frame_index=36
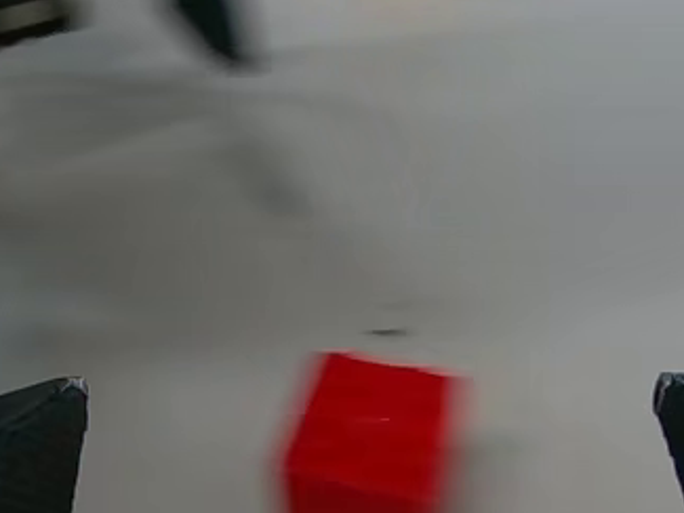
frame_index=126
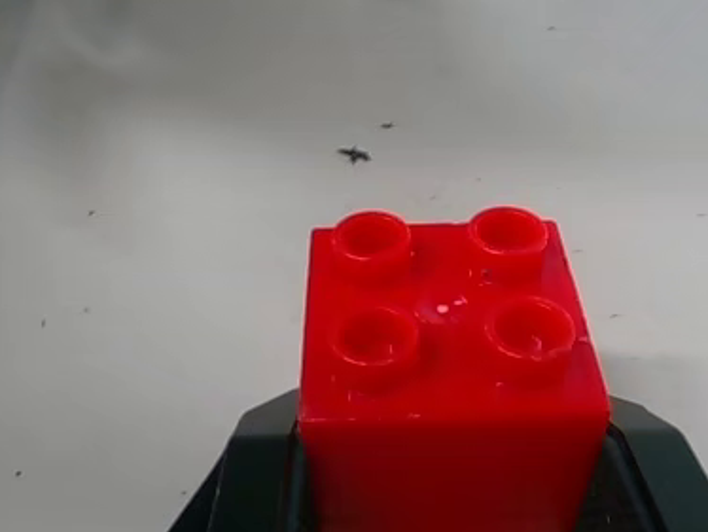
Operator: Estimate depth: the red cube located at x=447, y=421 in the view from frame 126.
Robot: 7.2 centimetres
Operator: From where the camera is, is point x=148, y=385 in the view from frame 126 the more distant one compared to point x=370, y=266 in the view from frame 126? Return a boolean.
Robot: true
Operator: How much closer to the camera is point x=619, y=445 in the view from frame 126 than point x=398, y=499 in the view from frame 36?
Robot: 6.8 centimetres
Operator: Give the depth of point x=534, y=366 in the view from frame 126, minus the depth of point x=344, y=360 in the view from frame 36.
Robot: -9.1 centimetres
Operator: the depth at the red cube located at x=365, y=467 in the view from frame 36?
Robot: 14.5 centimetres
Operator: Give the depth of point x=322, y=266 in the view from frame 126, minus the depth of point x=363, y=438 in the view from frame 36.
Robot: -6.0 centimetres
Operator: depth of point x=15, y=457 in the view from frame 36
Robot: 7.5 centimetres
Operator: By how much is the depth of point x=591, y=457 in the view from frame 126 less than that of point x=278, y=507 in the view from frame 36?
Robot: 7.5 centimetres
